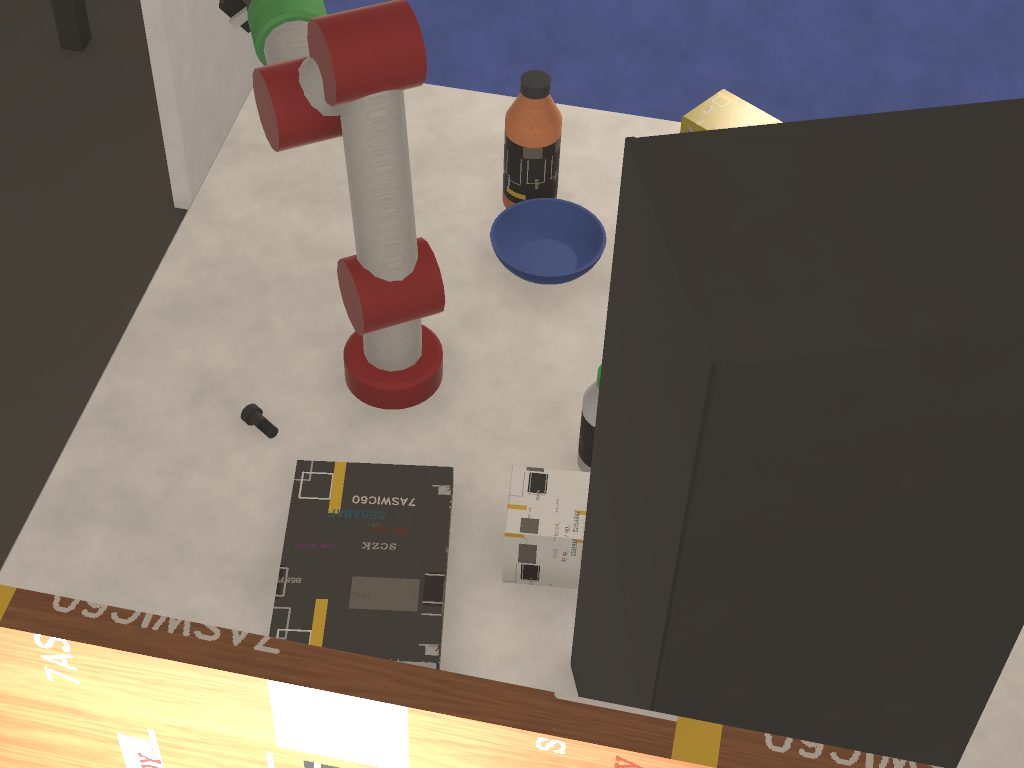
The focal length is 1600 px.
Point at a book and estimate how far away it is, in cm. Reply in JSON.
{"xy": [366, 560], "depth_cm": 132.9}
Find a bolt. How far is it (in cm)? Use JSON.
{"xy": [258, 420], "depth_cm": 143.8}
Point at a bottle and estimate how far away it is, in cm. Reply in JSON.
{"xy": [532, 142], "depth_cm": 158.2}
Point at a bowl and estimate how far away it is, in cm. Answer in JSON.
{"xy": [548, 240], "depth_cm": 162.6}
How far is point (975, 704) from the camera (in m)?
1.09
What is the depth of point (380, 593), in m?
1.31
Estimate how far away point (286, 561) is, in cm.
132.6
